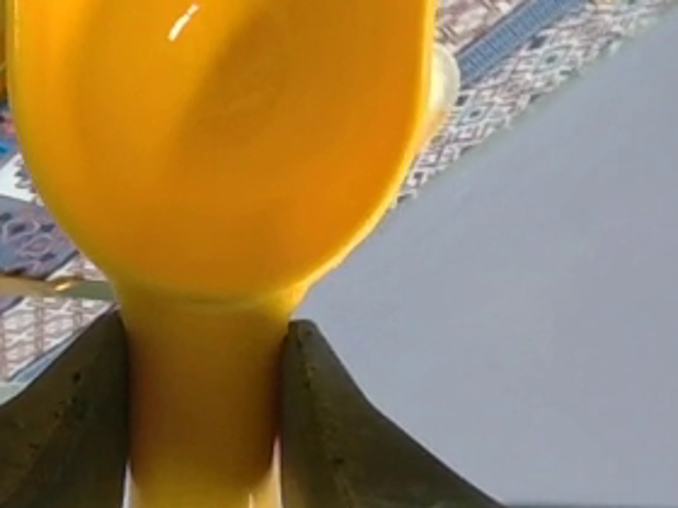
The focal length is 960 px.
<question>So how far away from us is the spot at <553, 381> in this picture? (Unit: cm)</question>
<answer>72.2</answer>
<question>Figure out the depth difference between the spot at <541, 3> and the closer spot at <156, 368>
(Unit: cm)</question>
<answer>45.0</answer>
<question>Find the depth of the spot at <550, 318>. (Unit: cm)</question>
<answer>72.8</answer>
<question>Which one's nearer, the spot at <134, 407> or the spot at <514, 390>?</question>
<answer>spot at <134, 407></answer>
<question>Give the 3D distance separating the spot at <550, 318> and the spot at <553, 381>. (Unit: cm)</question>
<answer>4.5</answer>
